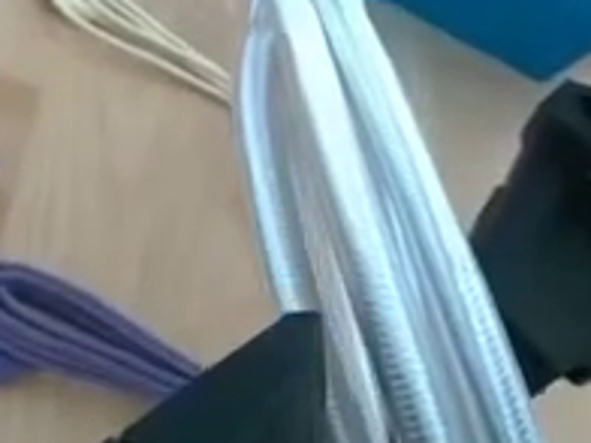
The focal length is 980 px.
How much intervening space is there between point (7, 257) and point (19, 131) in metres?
0.048

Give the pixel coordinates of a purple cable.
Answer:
(55, 342)

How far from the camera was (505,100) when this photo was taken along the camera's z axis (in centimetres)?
52.8

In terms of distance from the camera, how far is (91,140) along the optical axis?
343 millimetres

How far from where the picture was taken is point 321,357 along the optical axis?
10.0 centimetres

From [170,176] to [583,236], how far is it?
192 mm

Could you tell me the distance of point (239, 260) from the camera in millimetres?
352

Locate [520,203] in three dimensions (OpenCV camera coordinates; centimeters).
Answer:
(4.6, -0.4, 19.7)

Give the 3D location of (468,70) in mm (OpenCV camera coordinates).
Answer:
(95, -82, 519)

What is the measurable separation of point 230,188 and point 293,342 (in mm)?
273

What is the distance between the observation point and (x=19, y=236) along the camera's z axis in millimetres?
307

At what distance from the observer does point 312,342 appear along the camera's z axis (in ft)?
0.326

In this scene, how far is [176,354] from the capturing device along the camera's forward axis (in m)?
0.310

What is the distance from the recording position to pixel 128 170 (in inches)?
13.56
